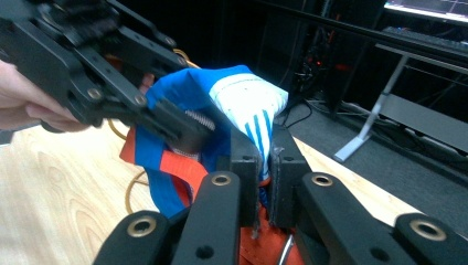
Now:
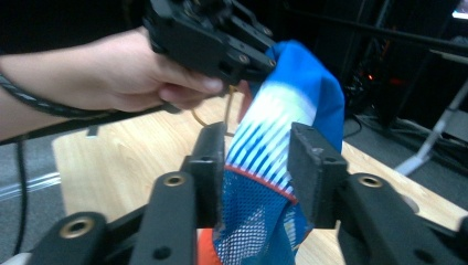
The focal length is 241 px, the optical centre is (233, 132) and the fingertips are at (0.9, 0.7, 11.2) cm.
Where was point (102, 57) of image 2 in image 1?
out of view
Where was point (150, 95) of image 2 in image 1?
[19, 110]
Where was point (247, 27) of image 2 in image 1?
[141, 38]
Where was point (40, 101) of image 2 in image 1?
out of view
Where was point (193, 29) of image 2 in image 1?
[37, 42]
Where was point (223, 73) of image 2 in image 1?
[72, 106]
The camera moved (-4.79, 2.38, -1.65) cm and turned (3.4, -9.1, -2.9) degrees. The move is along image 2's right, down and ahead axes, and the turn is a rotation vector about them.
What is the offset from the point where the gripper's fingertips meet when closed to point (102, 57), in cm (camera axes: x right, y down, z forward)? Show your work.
Same point in image 1: out of view, so can't triangulate
Depth ≈ 17.1 cm
Right of the camera = (x - centre x) * depth / focal length = (102 - 233) * 17.1 / 241 = -9.3 cm
Down from the camera = (y - centre y) * depth / focal length = (57 - 132) * 17.1 / 241 = -5.3 cm
From the fingertips = (right, down, depth) - fingertips = (-9.3, -5.3, 17.1) - (0.9, 0.7, 11.2) = (-10.2, -6.0, 5.9) cm
Between the fingers? no
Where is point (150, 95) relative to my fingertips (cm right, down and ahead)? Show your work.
Same point in image 1: (19, 110)
Lens distortion: small
With the camera's turn undone = (19, 110) rotated by (-3.4, 9.1, 2.9) degrees = (81, 117)
Parallax in x = 81 - 150 = -69 px
Pixels from centre = 81 - 233 = -152 px
Depth = (focal length * move right - pixels from centre * move ahead) / parallax = (241 * (-4.79) - (-152) * (-1.65)) / (-69) = (-1154.39 - 250.8) / (-69) = -1405.19 / (-69) = 20.4 cm
Right of the camera = (x - centre x) * depth / focal length = (150 - 233) * 20.4 / 241 = -7.0 cm
Down from the camera = (y - centre y) * depth / focal length = (95 - 132) * 20.4 / 241 = -3.1 cm
From the fingertips = (right, down, depth) - fingertips = (-7.0, -3.1, 20.4) - (0.9, 0.7, 11.2) = (-7.9, -3.8, 9.2) cm
Between the fingers? no
